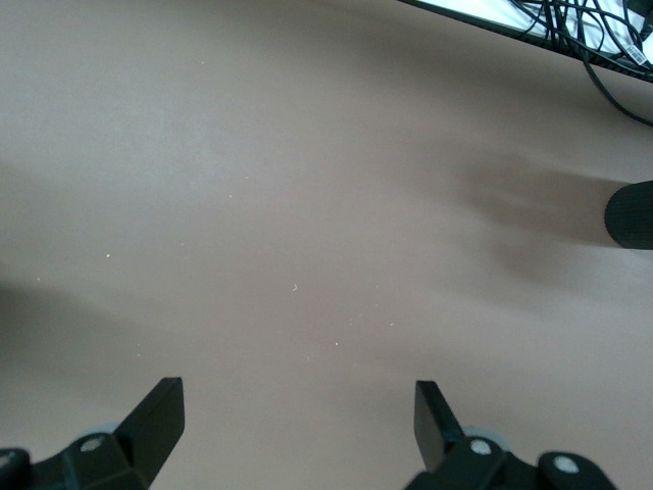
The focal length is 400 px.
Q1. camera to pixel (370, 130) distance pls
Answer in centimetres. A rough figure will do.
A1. 56 centimetres

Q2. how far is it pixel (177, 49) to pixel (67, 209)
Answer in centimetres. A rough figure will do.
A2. 27 centimetres

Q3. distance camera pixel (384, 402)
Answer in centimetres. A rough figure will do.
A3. 57 centimetres

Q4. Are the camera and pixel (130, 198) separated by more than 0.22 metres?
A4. yep

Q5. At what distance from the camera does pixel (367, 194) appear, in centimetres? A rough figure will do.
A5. 56 centimetres

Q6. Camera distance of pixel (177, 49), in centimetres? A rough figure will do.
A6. 55 centimetres

